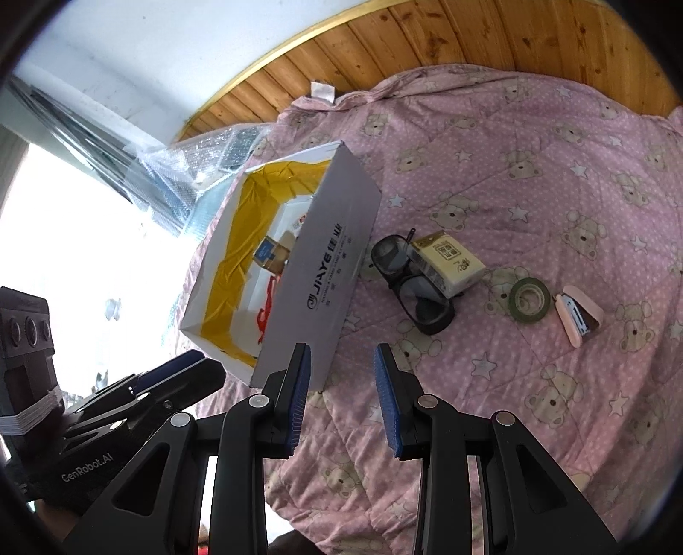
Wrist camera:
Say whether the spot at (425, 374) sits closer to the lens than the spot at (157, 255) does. Yes.
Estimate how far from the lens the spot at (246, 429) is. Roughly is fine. Approximately 6 centimetres.
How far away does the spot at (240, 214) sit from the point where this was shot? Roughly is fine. Approximately 44 centimetres.
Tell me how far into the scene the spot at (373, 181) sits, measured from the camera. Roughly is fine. Approximately 37 centimetres.
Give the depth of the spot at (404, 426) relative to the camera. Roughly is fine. Approximately 7 centimetres.
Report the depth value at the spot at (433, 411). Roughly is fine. Approximately 7 centimetres.
